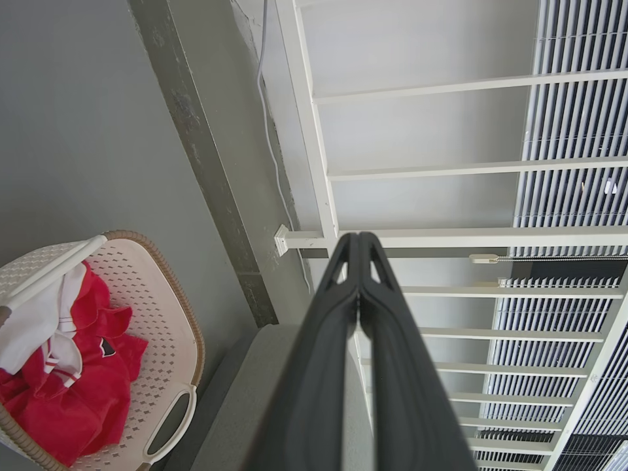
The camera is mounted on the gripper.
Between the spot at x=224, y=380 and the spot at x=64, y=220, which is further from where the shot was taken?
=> I think the spot at x=224, y=380.
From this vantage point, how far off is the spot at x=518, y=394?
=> Around 1187 mm.
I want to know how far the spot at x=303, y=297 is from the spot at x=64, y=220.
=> 833 mm or so.
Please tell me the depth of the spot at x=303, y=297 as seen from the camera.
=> That's 1202 mm.
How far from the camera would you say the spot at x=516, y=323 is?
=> Somewhere near 1037 mm.
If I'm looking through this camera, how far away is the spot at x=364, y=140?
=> I'd say 997 mm.
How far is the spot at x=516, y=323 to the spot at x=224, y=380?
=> Looks like 945 mm.
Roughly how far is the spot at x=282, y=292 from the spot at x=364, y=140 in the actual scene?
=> About 546 mm apart.
